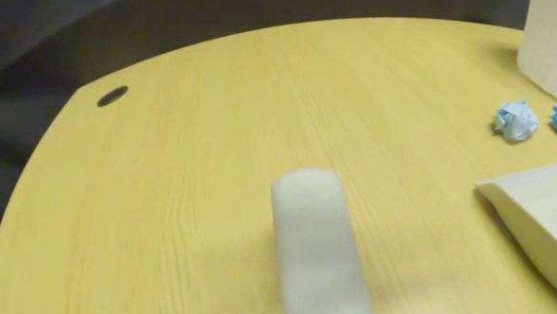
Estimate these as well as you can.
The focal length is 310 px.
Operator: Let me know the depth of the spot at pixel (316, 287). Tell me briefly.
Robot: Roughly 0.103m.
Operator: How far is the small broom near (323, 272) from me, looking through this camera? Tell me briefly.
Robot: Depth: 0.107m.
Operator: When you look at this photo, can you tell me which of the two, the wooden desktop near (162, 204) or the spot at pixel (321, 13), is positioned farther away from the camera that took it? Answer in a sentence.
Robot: The spot at pixel (321, 13) lies farther out.
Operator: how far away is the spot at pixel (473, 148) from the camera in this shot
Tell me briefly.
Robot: Looks like 0.223m.
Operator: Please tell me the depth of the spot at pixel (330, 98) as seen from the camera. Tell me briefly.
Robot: 0.296m or so.
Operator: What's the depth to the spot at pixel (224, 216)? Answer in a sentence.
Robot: It's about 0.209m away.
